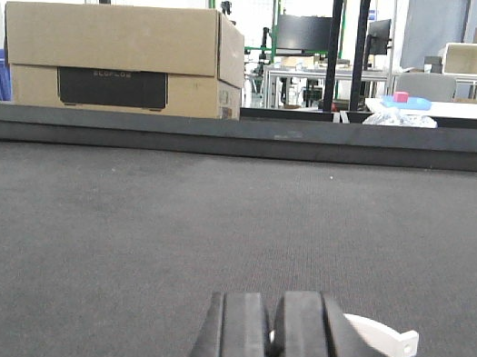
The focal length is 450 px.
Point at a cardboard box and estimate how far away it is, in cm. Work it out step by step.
Pixel: (88, 56)
Edges: (7, 54), (242, 65)
Size in the image = sqrt((242 - 7)**2 + (65 - 54)**2) = 235 px
Physical size ~ 50.7 cm
Distance from the camera = focal length * physical size / size in the image = 450 * 50.7 / 235 = 97.1 cm
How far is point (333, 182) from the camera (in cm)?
80.7
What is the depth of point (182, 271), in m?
0.48
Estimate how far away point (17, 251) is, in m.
0.51
